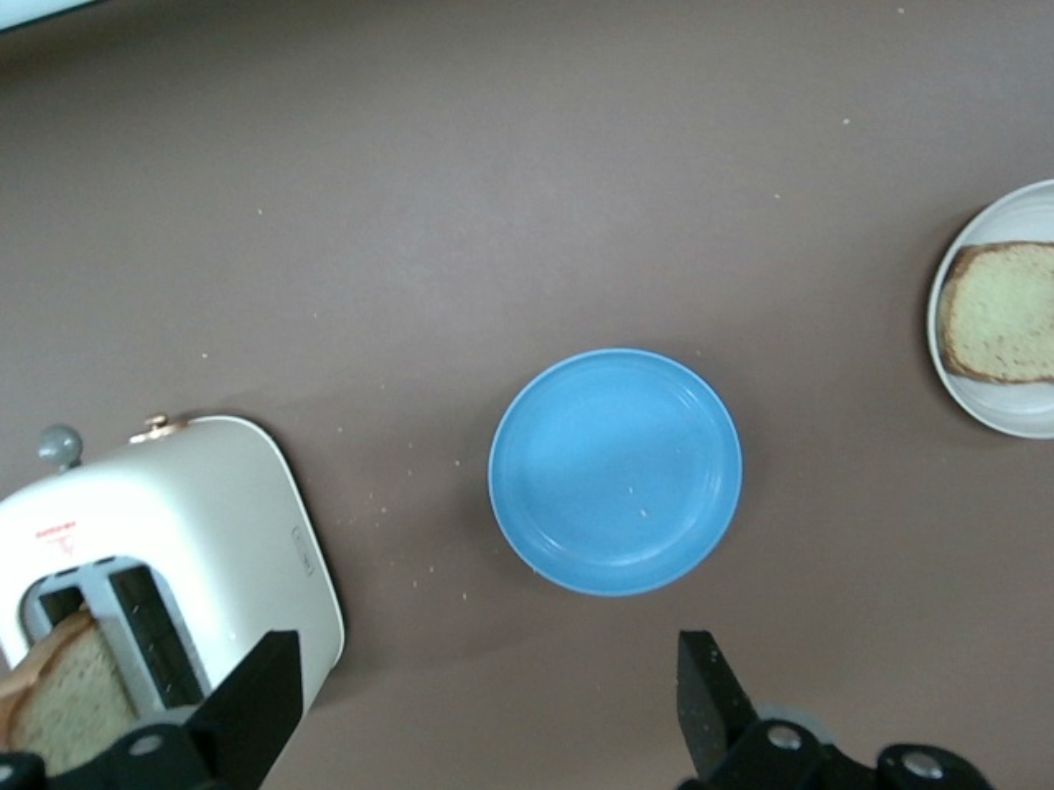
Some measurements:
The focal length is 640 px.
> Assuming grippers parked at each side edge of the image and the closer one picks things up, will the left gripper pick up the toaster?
yes
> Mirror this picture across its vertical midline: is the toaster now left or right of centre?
right
